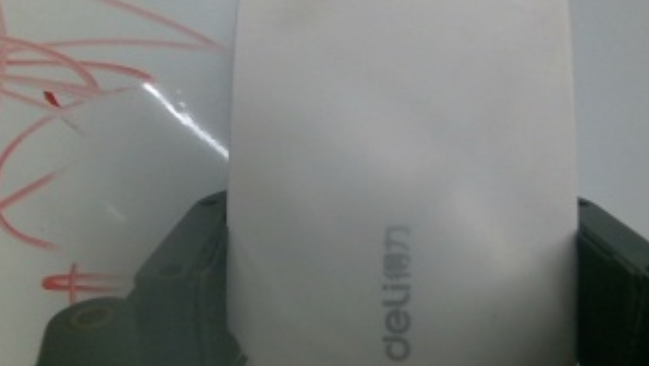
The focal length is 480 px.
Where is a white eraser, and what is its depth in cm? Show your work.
Pixel: (406, 201)
Endpoints: (229, 194), (576, 194)
Apparent span = 576 - 229 = 347 px
Physical span ≈ 5.8 cm
Distance = focal length * physical span / apparent span = 480 * 5.8 / 347 = 8.0 cm
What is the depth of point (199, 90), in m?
0.113
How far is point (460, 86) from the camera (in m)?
0.079
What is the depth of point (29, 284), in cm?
11.2
